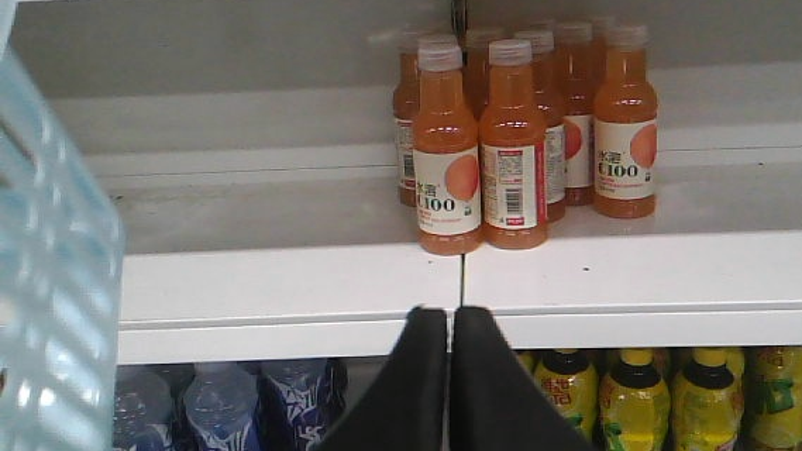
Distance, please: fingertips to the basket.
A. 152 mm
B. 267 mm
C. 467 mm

A

